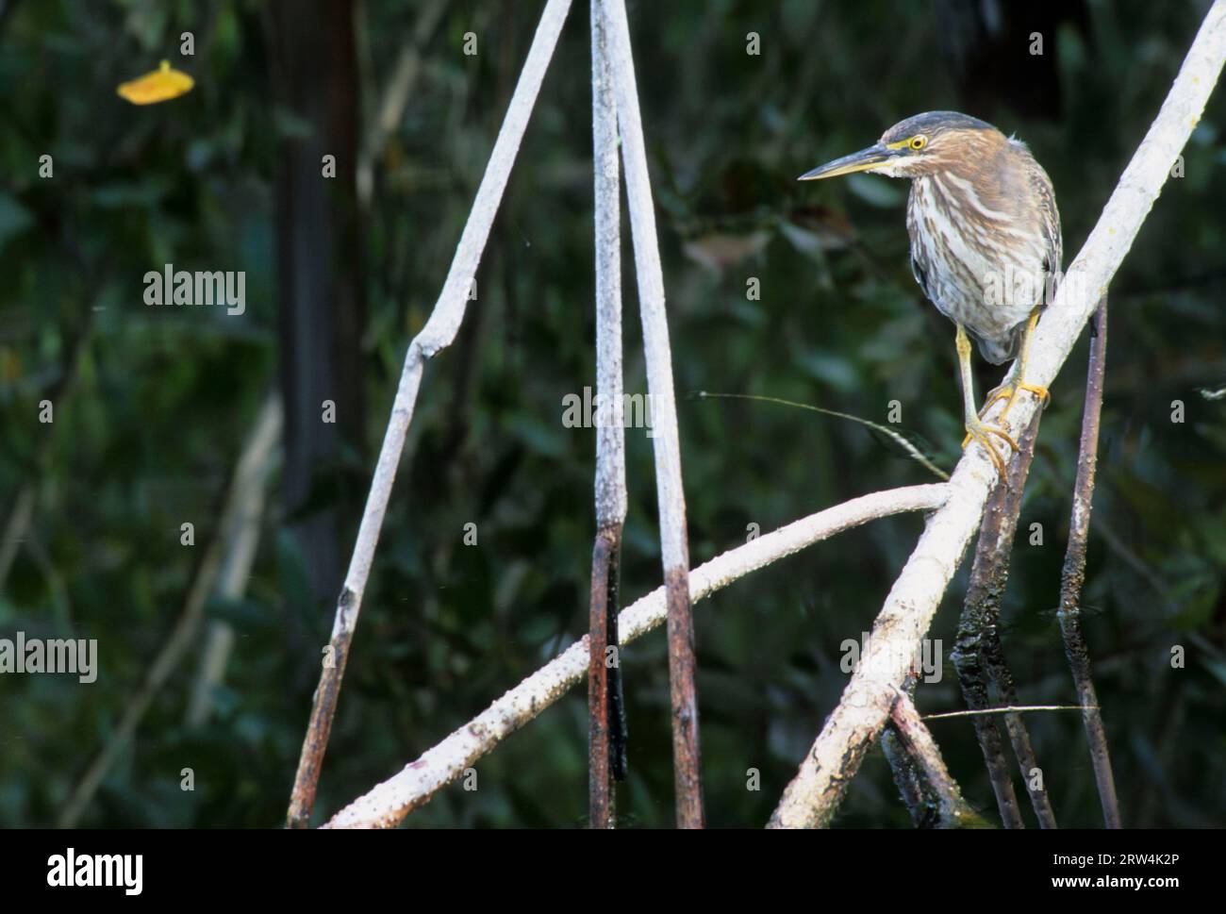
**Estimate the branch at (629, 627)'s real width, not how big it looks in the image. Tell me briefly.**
Measured across, the branch at (629, 627) comes to 0.02 metres.

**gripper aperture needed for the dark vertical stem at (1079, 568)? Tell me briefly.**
The dark vertical stem at (1079, 568) has a width of 0.02 metres.

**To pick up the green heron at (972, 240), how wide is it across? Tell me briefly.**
To grasp the green heron at (972, 240), the gripper must open about 0.12 metres.

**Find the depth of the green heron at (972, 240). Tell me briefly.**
The range from the camera to the green heron at (972, 240) is 1.54 metres.

